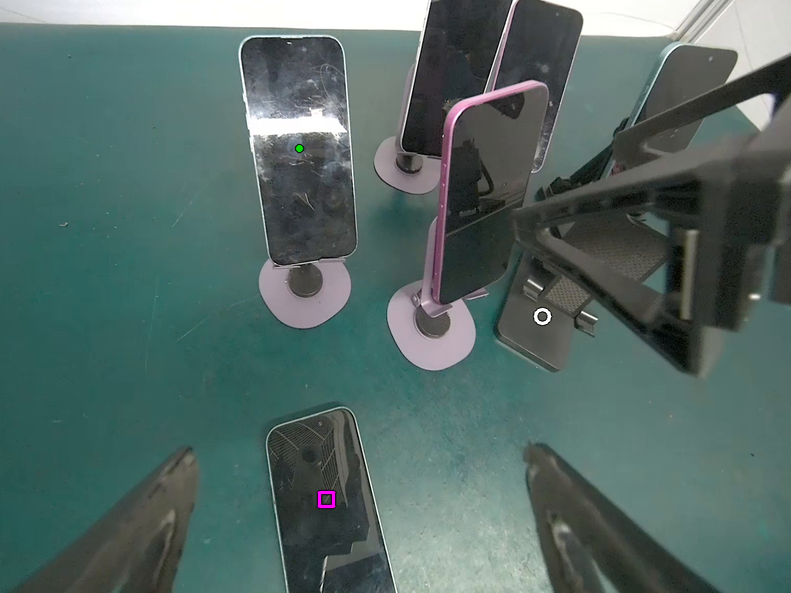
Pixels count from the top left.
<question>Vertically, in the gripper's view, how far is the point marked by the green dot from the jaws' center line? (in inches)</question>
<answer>1.9 up</answer>
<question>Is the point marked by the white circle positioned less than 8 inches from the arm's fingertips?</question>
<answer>No</answer>
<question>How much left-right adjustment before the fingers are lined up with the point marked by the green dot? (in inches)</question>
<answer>1.6 to the left</answer>
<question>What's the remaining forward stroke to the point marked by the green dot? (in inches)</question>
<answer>7.8</answer>
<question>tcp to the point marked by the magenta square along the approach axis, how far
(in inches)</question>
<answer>3.8</answer>
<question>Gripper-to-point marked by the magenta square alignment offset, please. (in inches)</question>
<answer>0.9 to the left, 6.7 down</answer>
